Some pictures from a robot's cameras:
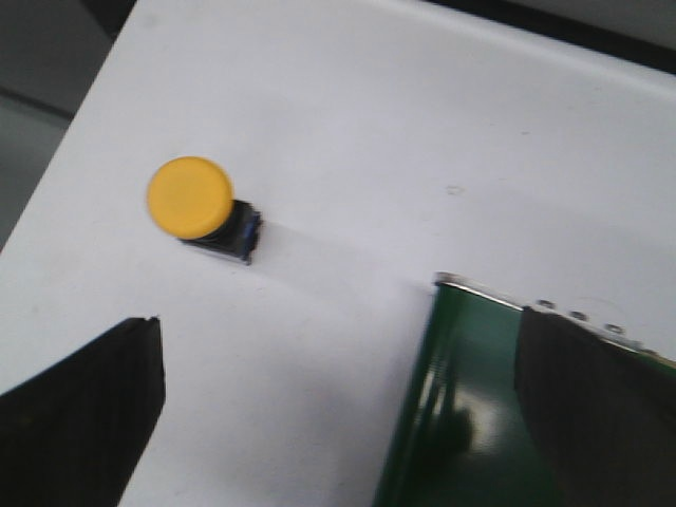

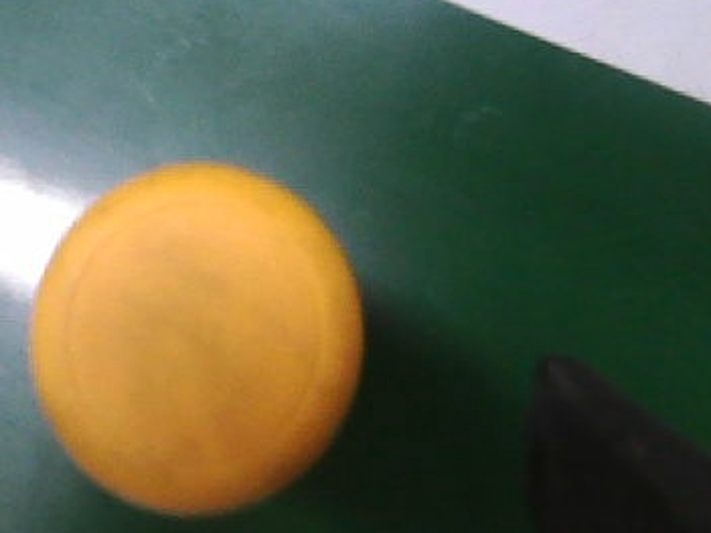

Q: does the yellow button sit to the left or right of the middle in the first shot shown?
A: Left.
